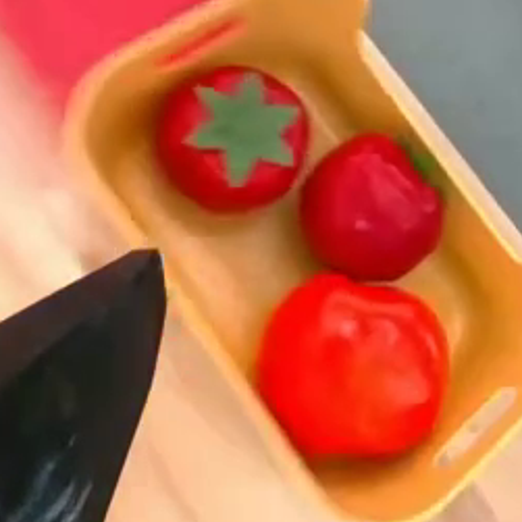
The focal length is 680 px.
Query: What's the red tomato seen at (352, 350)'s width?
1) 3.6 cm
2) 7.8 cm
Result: 2
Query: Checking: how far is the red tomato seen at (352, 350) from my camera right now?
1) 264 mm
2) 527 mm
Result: 1
